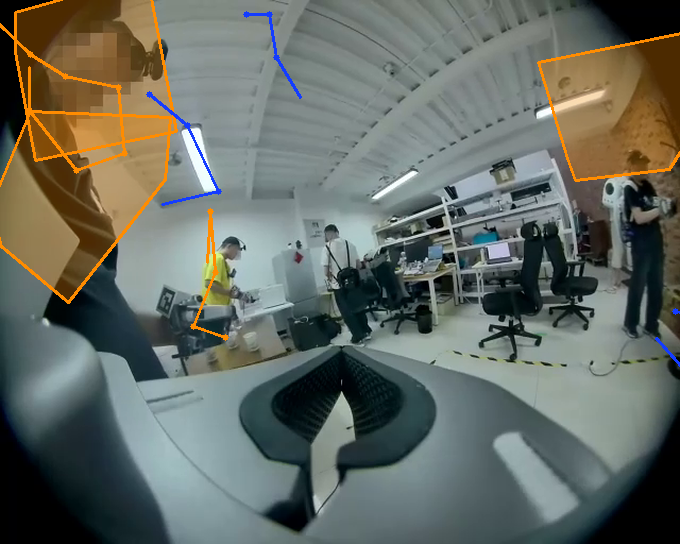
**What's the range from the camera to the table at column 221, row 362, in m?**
0.63 metres

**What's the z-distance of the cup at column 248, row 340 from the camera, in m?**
0.76 metres

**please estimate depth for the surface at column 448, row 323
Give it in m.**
1.97 metres

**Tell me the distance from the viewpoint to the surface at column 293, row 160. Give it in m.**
2.25 metres

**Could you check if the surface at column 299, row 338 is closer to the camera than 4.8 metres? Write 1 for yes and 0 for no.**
1

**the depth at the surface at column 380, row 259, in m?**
2.14 metres

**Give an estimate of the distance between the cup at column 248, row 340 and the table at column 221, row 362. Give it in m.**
0.18 metres

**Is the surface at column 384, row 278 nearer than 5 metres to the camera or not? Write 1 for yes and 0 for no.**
1

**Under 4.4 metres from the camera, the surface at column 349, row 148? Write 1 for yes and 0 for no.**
1

